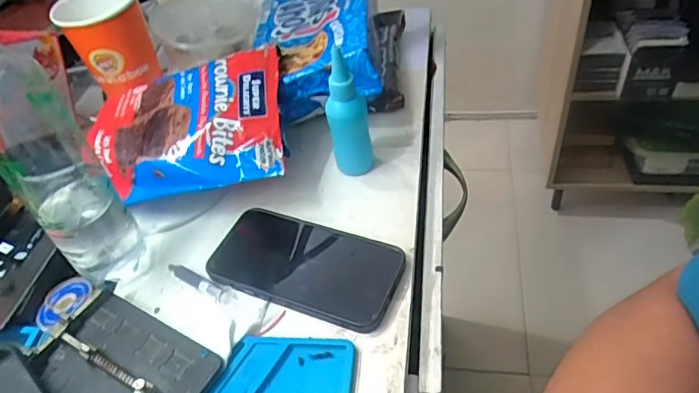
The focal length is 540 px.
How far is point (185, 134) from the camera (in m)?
0.467
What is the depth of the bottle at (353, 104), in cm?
45.8
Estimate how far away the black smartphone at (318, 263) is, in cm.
41.8
